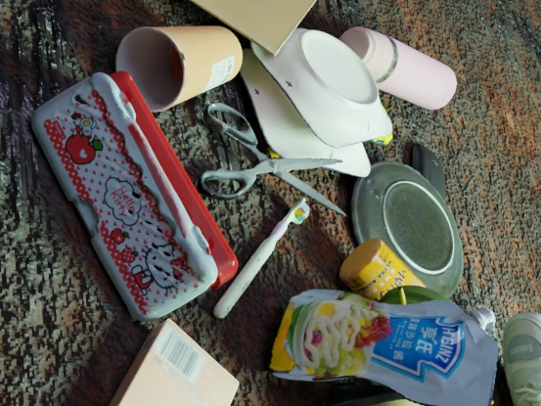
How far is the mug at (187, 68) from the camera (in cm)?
86.9
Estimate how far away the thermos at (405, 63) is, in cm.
115.2
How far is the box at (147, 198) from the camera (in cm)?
74.5
